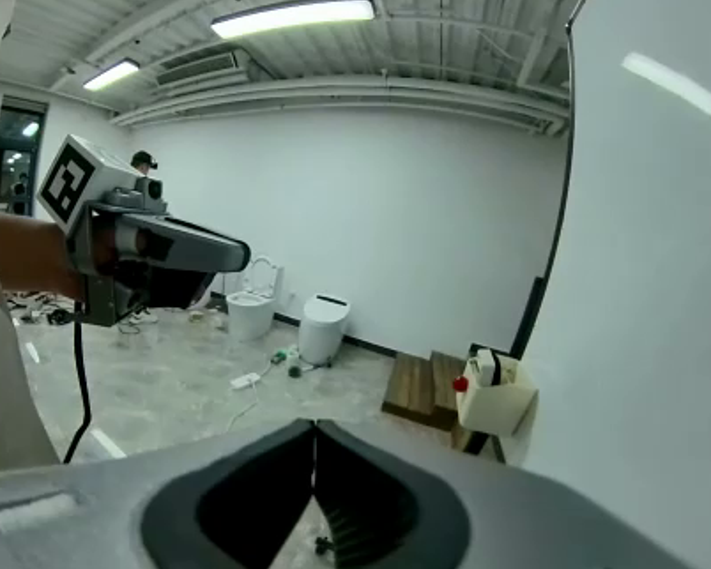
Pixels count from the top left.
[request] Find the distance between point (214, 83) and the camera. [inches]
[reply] 90.1
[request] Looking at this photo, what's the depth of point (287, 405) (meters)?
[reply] 1.631
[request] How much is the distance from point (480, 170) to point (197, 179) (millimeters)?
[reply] 3394
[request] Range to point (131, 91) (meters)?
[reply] 2.479
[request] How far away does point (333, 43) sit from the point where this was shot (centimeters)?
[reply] 193.6
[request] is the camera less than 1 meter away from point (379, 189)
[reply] no
